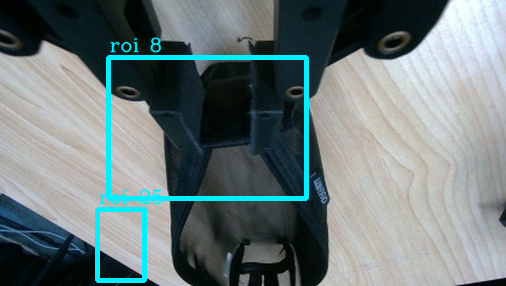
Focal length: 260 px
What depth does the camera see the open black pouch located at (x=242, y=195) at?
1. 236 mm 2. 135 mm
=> 1. 236 mm
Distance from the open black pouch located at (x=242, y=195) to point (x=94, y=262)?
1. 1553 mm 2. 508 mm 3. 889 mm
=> 1. 1553 mm
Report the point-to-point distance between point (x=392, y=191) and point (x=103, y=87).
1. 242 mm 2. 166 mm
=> 1. 242 mm
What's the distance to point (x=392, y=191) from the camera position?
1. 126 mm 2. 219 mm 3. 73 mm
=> 2. 219 mm
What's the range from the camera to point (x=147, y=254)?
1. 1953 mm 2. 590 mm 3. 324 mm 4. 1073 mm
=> 3. 324 mm
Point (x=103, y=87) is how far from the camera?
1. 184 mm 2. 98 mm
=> 1. 184 mm
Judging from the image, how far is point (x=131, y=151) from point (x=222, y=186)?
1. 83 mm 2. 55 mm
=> 1. 83 mm
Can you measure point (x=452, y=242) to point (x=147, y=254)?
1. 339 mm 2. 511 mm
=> 1. 339 mm
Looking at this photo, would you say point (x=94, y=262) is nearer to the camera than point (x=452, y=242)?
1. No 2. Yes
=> 1. No
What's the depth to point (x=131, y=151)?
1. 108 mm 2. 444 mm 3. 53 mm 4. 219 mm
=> 4. 219 mm
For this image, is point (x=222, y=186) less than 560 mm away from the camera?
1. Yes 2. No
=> 1. Yes
